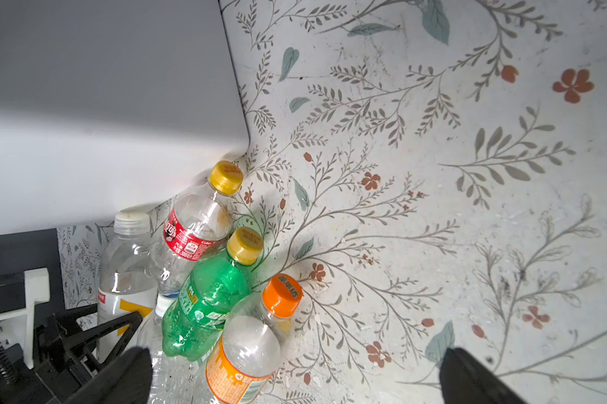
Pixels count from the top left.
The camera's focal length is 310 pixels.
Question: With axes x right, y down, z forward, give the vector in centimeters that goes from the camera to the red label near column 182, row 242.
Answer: (-11.3, 5.0, 30.4)

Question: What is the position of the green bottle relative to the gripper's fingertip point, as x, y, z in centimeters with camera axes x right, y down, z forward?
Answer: (-7.3, 3.5, 18.8)

